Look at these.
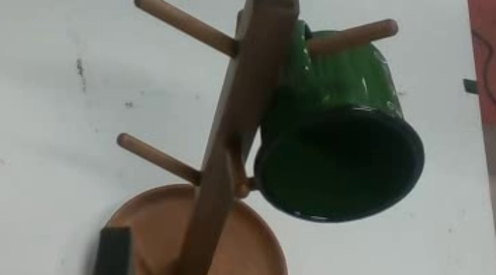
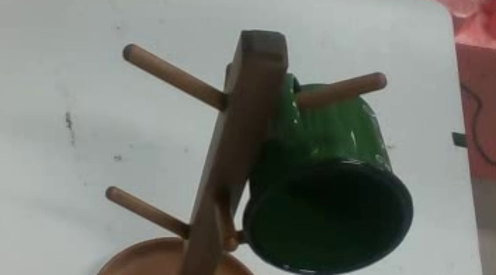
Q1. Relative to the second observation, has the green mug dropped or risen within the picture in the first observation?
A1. risen

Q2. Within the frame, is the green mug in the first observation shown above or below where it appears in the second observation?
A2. above

